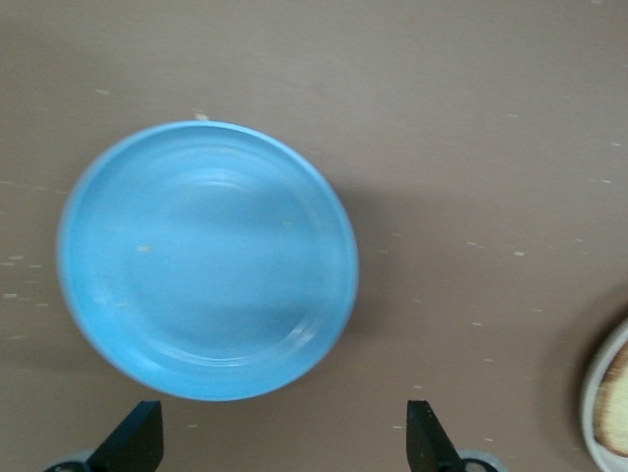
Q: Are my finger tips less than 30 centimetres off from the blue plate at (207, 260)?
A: yes
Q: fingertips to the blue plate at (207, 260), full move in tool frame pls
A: left: 6.6 centimetres / up: 4.5 centimetres / forward: 14.2 centimetres
